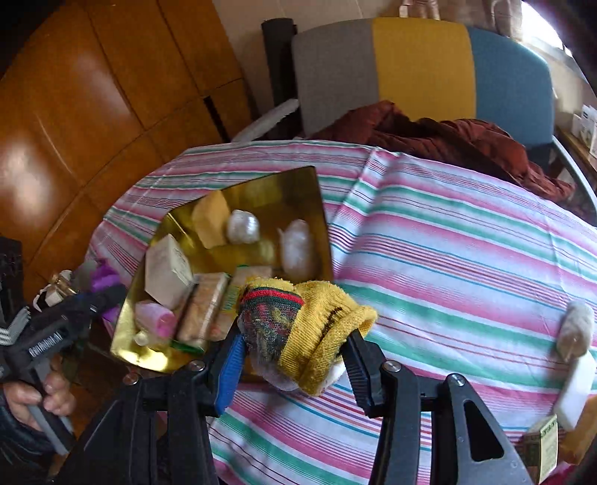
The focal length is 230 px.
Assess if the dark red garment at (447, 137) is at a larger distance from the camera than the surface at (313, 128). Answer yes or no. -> no
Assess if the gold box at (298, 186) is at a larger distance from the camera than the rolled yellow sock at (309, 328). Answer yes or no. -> yes
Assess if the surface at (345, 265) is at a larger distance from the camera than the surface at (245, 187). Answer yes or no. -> no
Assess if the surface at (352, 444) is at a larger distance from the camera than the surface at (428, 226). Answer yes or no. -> no
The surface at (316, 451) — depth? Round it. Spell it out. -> six inches
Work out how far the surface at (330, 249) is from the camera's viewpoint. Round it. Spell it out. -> eight inches
